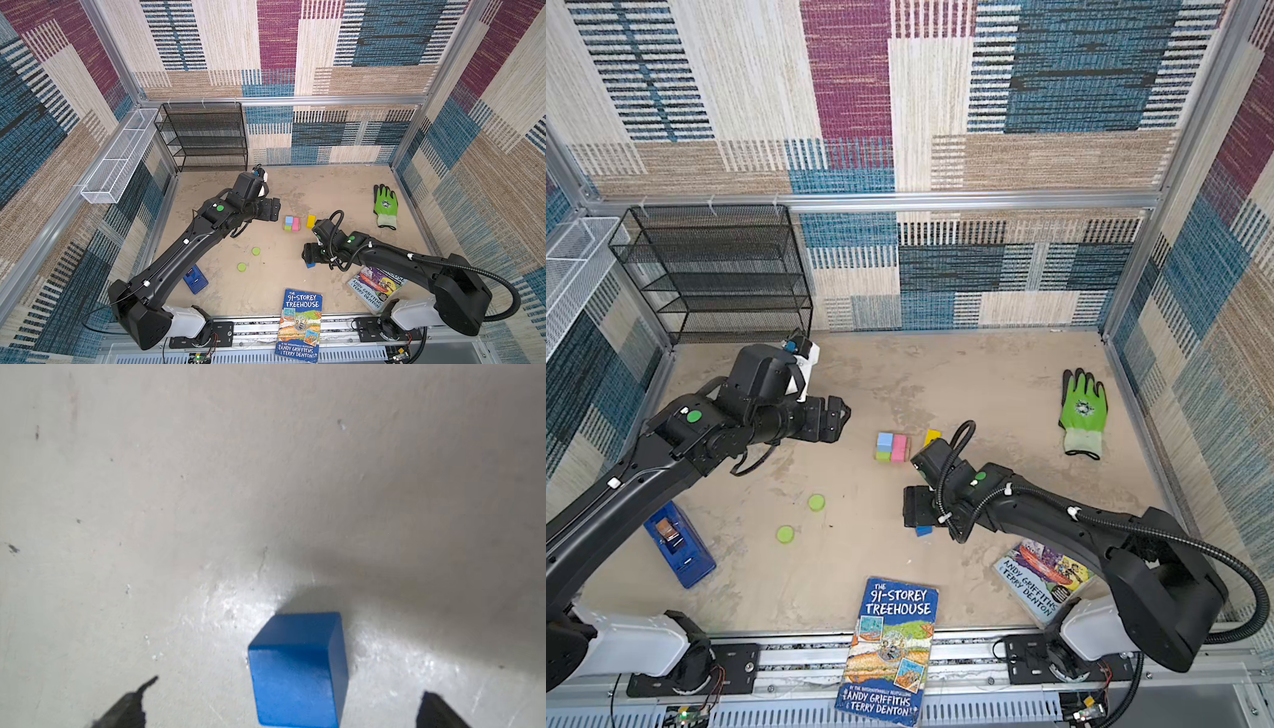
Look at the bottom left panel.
lateral offset of the dark-blue cube at x=297, y=670 from the gripper fingers?
Answer:
0.7 cm to the right
If I'm looking through this camera, how far away is the dark-blue cube at x=297, y=670?
Answer:
About 11.9 cm
